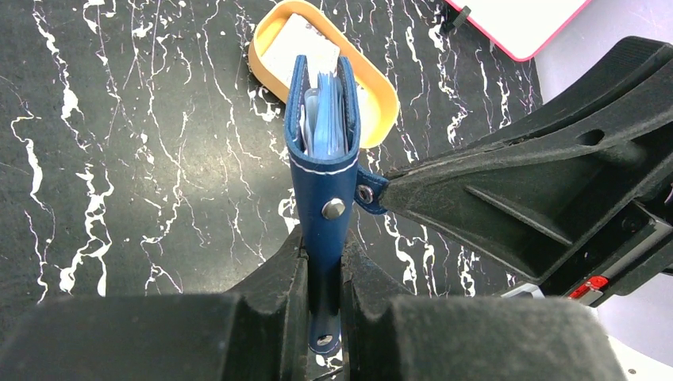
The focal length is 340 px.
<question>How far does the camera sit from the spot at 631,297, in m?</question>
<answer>0.605 meters</answer>
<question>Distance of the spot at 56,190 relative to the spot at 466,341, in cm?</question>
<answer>38.1 centimeters</answer>
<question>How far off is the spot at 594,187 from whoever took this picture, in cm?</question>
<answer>13.6 centimeters</answer>
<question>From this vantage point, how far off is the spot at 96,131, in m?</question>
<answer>0.324 meters</answer>
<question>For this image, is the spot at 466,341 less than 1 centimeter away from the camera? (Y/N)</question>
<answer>N</answer>
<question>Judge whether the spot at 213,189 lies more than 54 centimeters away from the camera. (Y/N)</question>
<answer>N</answer>
